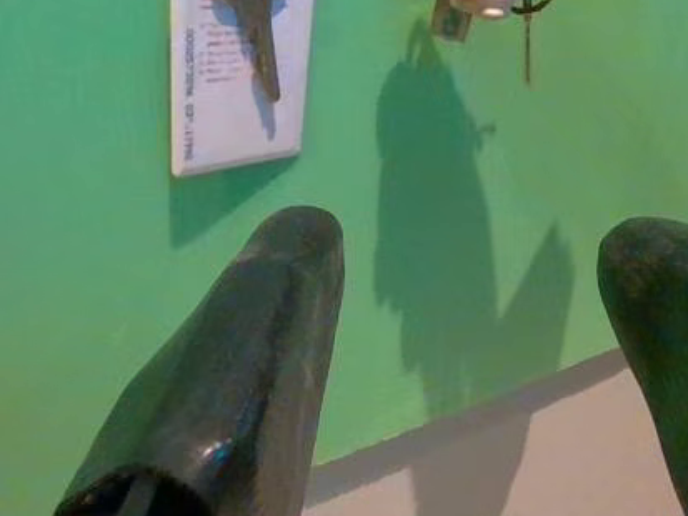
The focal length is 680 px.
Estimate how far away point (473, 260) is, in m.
0.343
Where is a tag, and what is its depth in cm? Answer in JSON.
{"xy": [225, 122], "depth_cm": 23.6}
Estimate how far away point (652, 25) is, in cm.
32.2
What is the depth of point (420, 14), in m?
0.258
